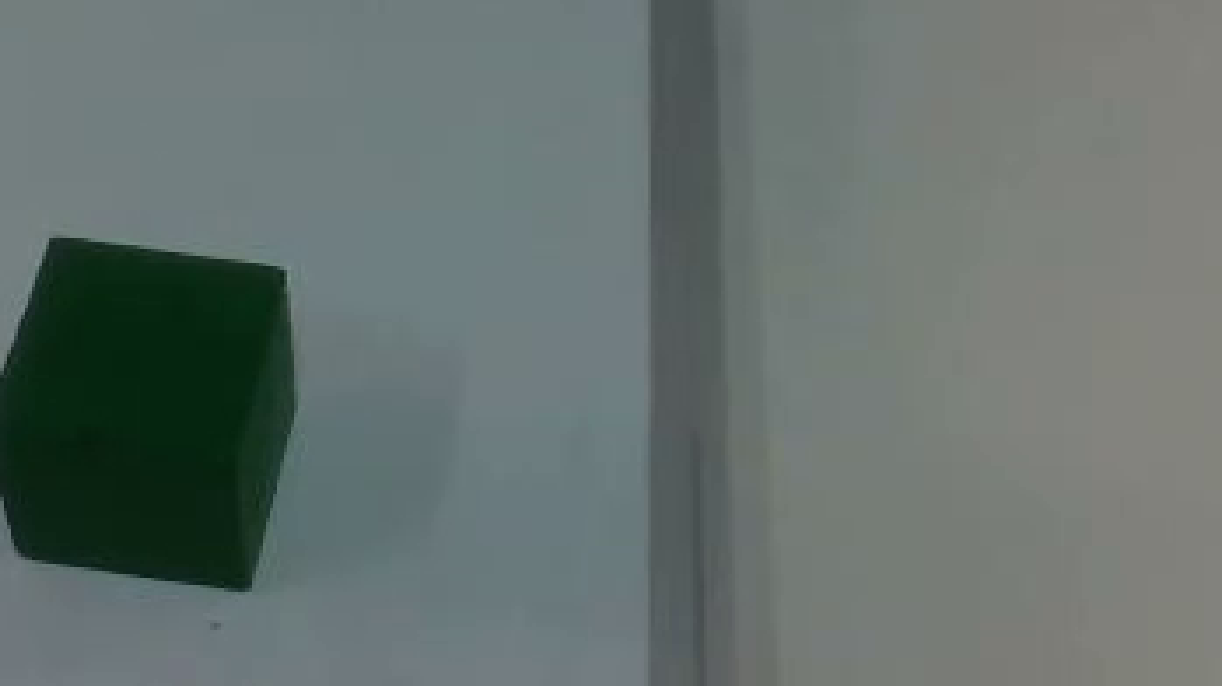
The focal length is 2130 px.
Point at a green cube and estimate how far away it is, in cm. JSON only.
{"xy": [141, 404], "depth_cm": 39.9}
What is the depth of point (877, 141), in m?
0.51
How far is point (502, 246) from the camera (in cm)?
49.1
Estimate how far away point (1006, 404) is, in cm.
45.9
